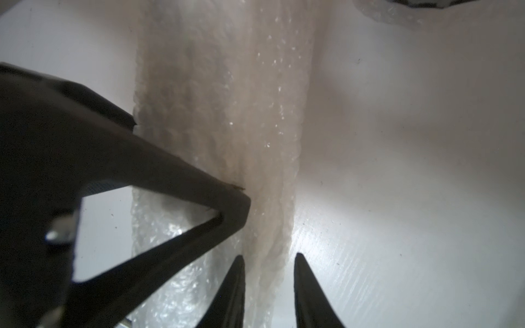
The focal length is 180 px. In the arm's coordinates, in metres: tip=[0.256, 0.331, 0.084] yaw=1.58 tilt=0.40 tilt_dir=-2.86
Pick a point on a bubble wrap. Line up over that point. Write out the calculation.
Bubble wrap: at (385, 11)
Spot straight below the gripper: (275, 212)
Offset right in the image: about 0.083 m
Offset up in the image: about 0.155 m
Image right, in the arm's axes = (cos(yaw), sin(yaw)) = (cos(1.58), sin(1.58)) = (-0.009, 1.000)
Image up, in the arm's axes = (-sin(yaw), cos(yaw)) = (-1.000, -0.009)
Move = offset right * image right + offset up * image up = 0.083 * (-0.009, 1.000) + 0.155 * (-1.000, -0.009) = (-0.156, 0.082) m
Goal = tip + move = (0.256, 0.331) + (-0.156, 0.082) = (0.100, 0.413) m
Distance to move = sqrt((-0.156)^2 + 0.082^2) = 0.176 m
Lined up to begin with (within 0.02 m)? 0.176 >= 0.02, so no
